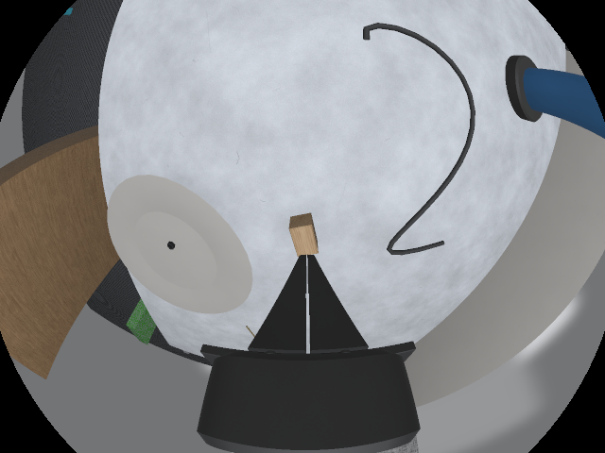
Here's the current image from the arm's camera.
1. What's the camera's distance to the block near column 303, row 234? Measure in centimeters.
About 18.5 centimeters.
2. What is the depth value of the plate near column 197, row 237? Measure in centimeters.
About 21.4 centimeters.
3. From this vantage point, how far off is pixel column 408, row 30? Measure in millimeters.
About 93 millimeters.
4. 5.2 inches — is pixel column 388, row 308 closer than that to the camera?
No.
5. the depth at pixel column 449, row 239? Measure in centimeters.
About 21.8 centimeters.
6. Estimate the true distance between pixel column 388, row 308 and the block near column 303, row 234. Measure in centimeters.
About 22.4 centimeters.
